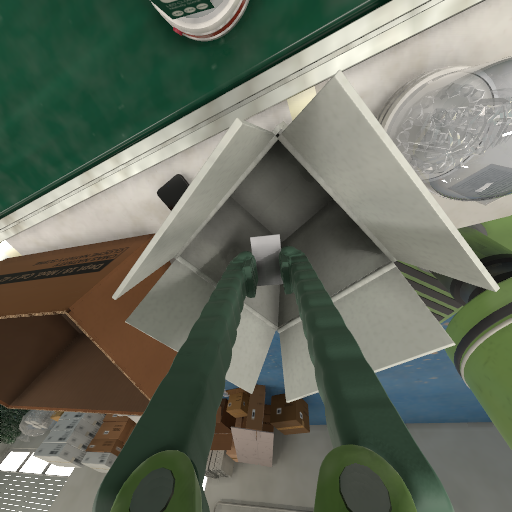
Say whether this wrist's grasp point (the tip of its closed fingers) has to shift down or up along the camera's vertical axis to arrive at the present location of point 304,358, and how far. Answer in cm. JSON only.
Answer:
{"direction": "down", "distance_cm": 9.4}

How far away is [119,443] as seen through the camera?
2.748 m

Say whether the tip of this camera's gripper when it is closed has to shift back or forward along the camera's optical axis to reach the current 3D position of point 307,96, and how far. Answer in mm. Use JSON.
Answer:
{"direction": "forward", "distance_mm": 100}

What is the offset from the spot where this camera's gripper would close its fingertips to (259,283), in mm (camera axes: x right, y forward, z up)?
(-9, 11, -18)

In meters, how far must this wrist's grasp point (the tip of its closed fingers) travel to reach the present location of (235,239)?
0.125

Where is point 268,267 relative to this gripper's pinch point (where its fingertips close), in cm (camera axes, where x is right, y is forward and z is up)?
(0.1, 0.6, 0.0)

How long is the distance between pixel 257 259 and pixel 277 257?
0.88 inches

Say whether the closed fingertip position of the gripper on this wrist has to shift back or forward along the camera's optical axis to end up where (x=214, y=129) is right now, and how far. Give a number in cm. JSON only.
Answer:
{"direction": "forward", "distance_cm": 13.1}

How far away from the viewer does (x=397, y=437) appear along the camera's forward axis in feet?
0.178

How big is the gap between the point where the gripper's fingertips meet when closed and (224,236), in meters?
0.118

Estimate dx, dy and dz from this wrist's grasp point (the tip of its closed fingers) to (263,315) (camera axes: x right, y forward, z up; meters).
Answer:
(-0.004, 0.042, -0.063)

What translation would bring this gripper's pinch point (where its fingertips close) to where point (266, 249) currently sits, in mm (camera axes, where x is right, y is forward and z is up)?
(-2, 1, 20)

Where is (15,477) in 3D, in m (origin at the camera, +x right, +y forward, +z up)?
(-4.184, 3.712, -3.854)

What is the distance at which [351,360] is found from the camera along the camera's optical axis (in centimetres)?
8.1

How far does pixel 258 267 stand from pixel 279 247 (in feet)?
0.107

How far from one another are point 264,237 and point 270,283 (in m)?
0.053

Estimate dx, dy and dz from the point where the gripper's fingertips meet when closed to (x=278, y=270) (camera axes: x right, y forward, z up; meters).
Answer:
(0.012, 0.006, -0.003)

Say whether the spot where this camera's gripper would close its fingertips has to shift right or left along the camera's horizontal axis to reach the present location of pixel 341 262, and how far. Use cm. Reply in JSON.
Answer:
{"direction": "right", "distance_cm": 9.2}

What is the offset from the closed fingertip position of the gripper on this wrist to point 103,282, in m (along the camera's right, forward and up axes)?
(-0.274, 0.131, -0.032)

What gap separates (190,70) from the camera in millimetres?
334
